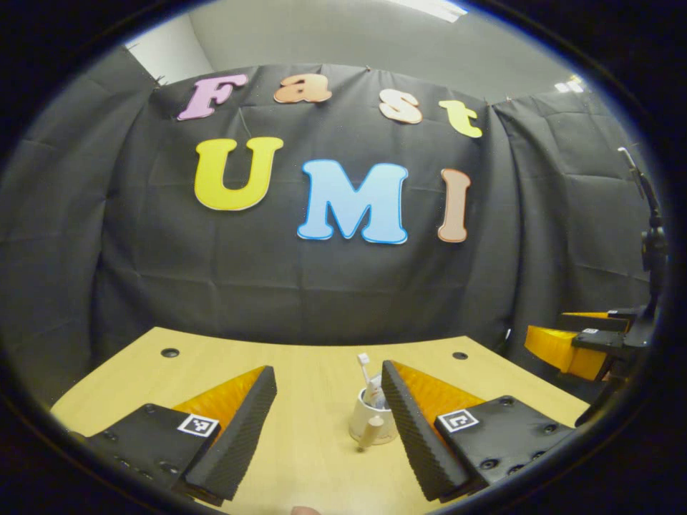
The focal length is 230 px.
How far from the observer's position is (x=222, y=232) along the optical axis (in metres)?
0.646

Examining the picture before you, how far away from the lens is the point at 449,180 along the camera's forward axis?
0.728 meters

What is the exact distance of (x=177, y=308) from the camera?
634mm

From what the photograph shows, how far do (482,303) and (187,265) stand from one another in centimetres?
105.0

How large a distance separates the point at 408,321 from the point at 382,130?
0.781 meters

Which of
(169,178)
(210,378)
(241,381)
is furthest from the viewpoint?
(169,178)

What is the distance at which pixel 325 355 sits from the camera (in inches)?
23.07

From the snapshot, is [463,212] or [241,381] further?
[463,212]

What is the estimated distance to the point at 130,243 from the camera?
22.43 inches

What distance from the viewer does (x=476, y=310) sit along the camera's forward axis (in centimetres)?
72.8

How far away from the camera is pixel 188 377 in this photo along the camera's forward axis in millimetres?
363

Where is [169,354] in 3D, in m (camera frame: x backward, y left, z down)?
(-0.432, 0.462, 0.297)

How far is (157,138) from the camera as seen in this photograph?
20.96 inches

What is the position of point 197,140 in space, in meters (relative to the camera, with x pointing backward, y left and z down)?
(-0.581, 0.497, -0.478)

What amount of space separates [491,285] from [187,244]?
1.069 metres

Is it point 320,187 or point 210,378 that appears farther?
point 320,187

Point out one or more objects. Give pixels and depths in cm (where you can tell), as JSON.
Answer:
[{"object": "handle", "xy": [371, 433]}, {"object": "brush", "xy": [364, 365]}, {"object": "paste", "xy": [373, 395]}, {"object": "table", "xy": [298, 380], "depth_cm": 44.8}]

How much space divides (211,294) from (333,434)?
604 millimetres
